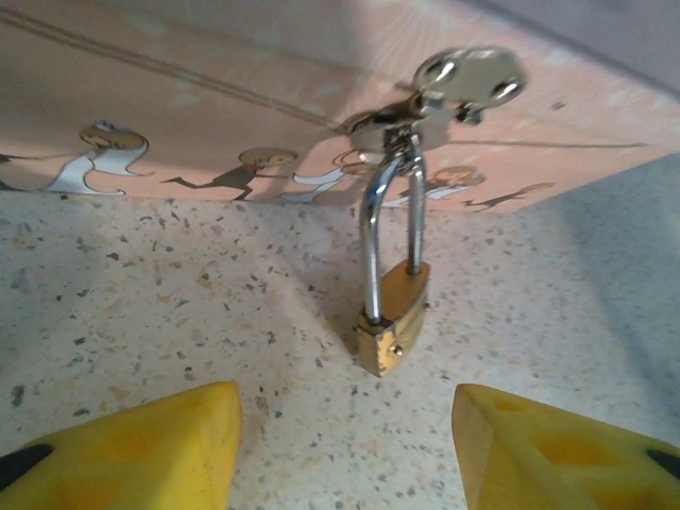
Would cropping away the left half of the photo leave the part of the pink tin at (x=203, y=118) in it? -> no
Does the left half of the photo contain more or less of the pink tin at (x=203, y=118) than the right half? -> more
